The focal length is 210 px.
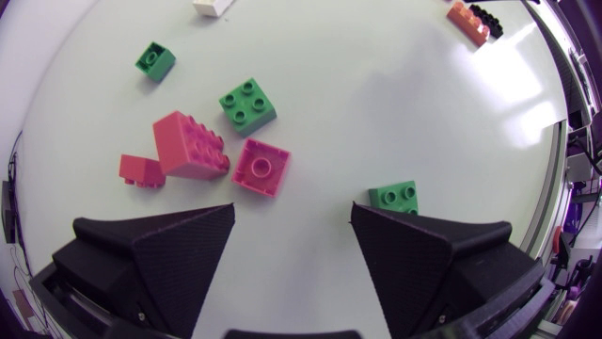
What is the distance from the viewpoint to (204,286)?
7.9cm

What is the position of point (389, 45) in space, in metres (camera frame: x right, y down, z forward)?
(0.096, -0.104, 0.173)

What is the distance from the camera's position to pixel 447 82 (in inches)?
6.47

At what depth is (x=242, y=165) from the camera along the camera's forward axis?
0.146 m

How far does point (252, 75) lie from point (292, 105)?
4.5 centimetres

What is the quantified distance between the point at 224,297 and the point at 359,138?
0.172m

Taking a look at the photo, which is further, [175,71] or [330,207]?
[175,71]

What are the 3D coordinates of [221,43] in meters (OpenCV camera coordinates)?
(-0.067, -0.106, 0.181)

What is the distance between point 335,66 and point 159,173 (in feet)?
0.571

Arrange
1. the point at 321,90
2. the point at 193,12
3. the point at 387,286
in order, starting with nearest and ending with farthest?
1. the point at 387,286
2. the point at 321,90
3. the point at 193,12

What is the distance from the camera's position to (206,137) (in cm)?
13.0

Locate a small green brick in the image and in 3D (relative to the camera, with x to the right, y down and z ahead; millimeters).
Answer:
(393, 196), at (70, 29, 132)

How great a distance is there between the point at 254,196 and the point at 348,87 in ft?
0.378

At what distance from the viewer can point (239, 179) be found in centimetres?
14.6

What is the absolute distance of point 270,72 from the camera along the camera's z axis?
0.172 meters

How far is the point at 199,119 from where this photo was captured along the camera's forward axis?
0.556ft

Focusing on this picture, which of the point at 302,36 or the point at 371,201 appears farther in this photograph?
the point at 302,36

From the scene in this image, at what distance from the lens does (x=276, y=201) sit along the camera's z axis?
15.5 cm
